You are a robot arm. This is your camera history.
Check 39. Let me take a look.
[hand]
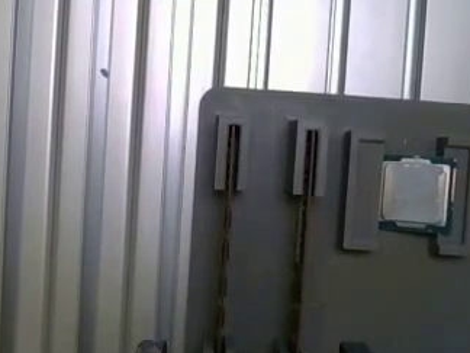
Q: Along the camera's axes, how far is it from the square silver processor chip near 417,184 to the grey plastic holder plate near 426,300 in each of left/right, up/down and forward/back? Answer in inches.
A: 0.3 in to the right; 2.3 in down; 0.4 in forward
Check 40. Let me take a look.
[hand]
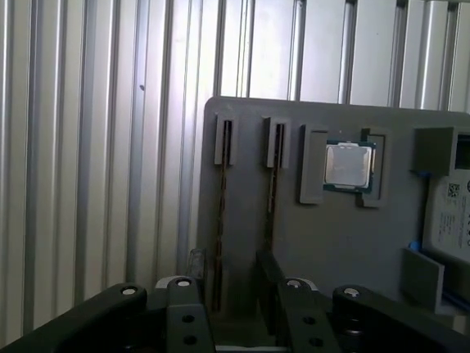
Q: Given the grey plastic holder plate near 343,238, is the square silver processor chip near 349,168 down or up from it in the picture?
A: Up
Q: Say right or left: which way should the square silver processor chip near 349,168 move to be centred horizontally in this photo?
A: Left
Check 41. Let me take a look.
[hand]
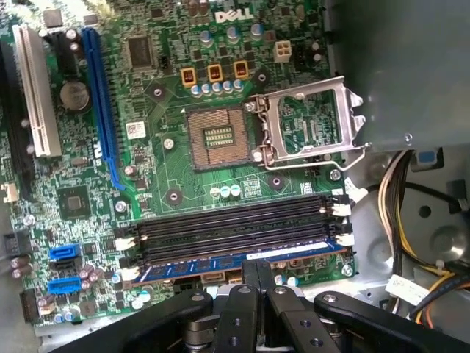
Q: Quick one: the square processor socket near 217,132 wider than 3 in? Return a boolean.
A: False
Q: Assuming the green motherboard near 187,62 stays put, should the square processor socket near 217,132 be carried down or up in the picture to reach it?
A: Up
